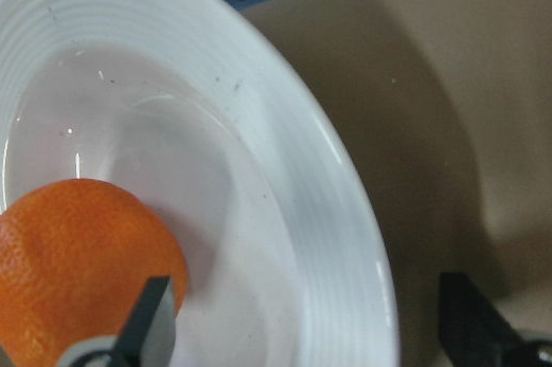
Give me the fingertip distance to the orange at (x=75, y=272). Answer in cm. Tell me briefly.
The gap between the jaw tips and the orange at (x=75, y=272) is about 7.7 cm.

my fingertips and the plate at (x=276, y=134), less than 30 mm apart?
No

